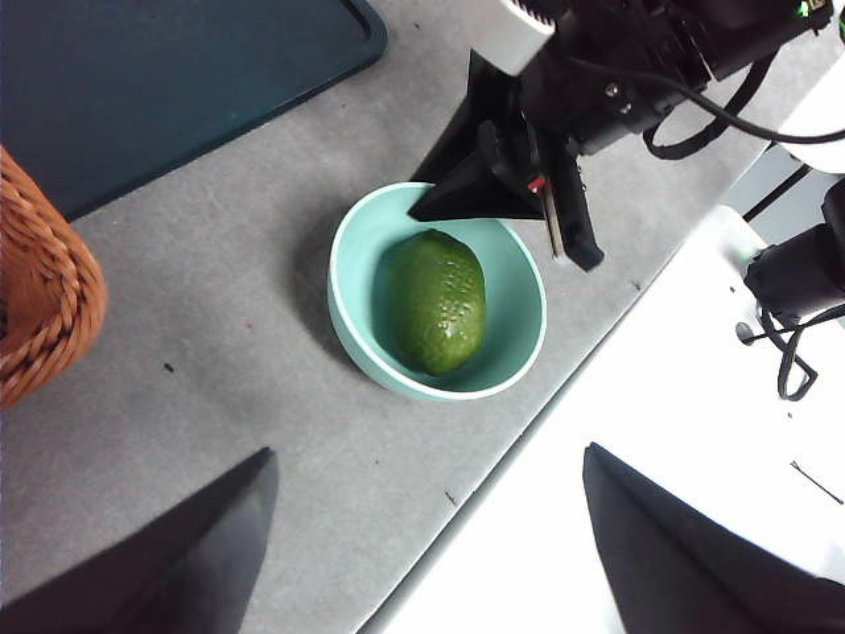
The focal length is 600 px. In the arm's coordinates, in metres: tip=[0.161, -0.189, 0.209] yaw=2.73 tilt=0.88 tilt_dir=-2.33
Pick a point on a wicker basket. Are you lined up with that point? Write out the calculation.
Wicker basket: pixel (40, 292)
Going straight down, the gripper lands at: (283, 546)
Offset right in the picture ~ -0.112 m
Offset up in the picture ~ 0.086 m
Picture right, in the arm's axes = (cos(yaw), sin(yaw)) = (cos(2.73), sin(2.73)) = (-0.916, 0.400)
Picture up, in the arm's axes = (-sin(yaw), cos(yaw)) = (-0.400, -0.916)
Move = offset right * picture right + offset up * picture up = -0.112 * (-0.916, 0.400) + 0.086 * (-0.400, -0.916) = (0.068, -0.124) m
Target = tip + move = (0.161, -0.189) + (0.068, -0.124) = (0.229, -0.313) m
Distance to move = sqrt(0.068**2 + (-0.124)**2) = 0.141 m
Lined up (within 0.02 m)? 0.141 >= 0.02, so no
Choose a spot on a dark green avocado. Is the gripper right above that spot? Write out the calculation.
Dark green avocado: pixel (436, 301)
Going straight down, the gripper lands at: (283, 546)
Offset right in the picture ~ 0.058 m
Offset up in the picture ~ 0.117 m
Picture right, in the arm's axes = (cos(yaw), sin(yaw)) = (cos(2.73), sin(2.73)) = (-0.916, 0.400)
Picture up, in the arm's axes = (-sin(yaw), cos(yaw)) = (-0.400, -0.916)
Move = offset right * picture right + offset up * picture up = 0.058 * (-0.916, 0.400) + 0.117 * (-0.400, -0.916) = (-0.100, -0.084) m
Target = tip + move = (0.161, -0.189) + (-0.100, -0.084) = (0.061, -0.273) m
Distance to move = sqrt((-0.100)**2 + (-0.084)**2) = 0.131 m
Lined up (within 0.02 m)? 0.131 >= 0.02, so no
